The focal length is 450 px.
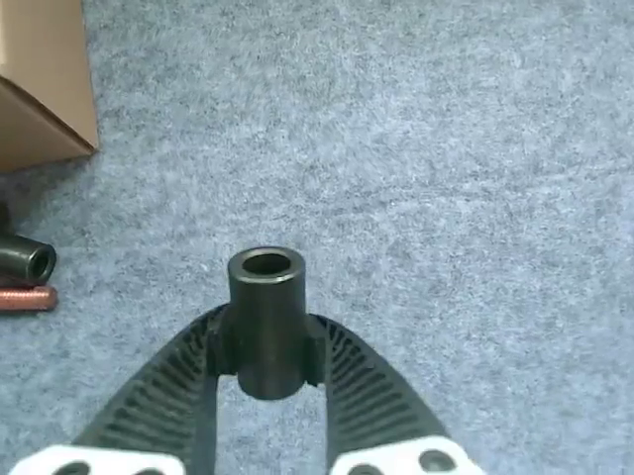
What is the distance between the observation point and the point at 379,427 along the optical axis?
0.08 meters

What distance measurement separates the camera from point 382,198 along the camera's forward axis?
0.644ft

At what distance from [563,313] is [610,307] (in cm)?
2.0

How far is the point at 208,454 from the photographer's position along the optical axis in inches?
3.36

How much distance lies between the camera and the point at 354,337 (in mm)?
111

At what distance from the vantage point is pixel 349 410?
0.09 meters

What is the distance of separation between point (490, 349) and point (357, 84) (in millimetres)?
129

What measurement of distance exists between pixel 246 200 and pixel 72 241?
0.07 m

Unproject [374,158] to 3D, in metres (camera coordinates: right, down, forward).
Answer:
(0.029, -0.032, 0.200)

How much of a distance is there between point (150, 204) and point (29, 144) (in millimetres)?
49

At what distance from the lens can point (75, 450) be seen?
0.07 metres

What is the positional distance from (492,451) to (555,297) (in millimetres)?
67

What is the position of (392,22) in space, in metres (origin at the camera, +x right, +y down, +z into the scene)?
(0.039, -0.099, 0.214)

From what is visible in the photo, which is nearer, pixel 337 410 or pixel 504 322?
pixel 337 410

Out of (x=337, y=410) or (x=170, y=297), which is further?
(x=170, y=297)

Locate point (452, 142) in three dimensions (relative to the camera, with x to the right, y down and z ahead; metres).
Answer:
(0.063, -0.039, 0.202)

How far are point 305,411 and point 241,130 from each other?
122 millimetres

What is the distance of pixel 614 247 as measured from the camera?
0.19 meters

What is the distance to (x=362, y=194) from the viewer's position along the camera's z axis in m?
0.20

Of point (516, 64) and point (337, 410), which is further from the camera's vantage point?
point (516, 64)

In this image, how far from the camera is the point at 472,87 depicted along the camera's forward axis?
0.681 ft
